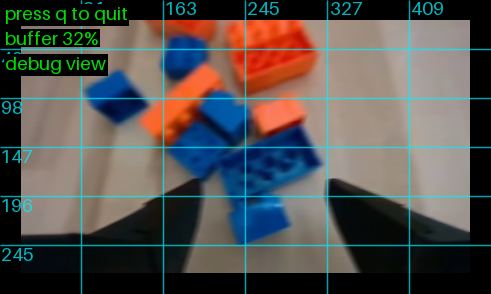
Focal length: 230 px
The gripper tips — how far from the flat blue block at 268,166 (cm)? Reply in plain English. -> About 4 cm.
